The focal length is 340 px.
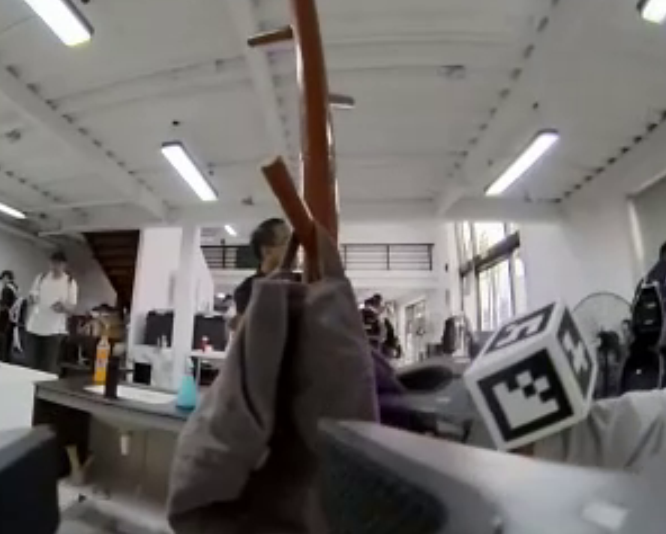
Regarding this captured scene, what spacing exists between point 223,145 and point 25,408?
287.5 cm

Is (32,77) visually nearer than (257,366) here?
No

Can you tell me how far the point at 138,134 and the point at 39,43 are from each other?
1.265 m

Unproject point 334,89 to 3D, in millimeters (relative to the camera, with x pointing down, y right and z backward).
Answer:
(-1319, 77, -2471)

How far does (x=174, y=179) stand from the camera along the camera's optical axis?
3559mm

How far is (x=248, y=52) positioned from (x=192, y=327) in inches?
136.44

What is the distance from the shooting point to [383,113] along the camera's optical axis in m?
2.831

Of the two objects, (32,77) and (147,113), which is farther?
(147,113)

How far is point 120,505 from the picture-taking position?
45.34 inches

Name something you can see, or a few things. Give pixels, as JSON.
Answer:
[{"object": "rack", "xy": [307, 210]}]

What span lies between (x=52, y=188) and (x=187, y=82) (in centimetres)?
286.1

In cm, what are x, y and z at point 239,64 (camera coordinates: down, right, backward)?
(-139.5, -54.0, -207.2)

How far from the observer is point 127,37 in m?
1.608

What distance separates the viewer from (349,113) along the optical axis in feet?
9.146

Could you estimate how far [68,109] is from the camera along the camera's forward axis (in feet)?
6.804

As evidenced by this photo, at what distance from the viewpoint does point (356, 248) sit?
5140 millimetres

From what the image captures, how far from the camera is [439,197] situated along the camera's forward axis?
173.47 inches

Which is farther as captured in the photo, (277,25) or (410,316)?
(410,316)
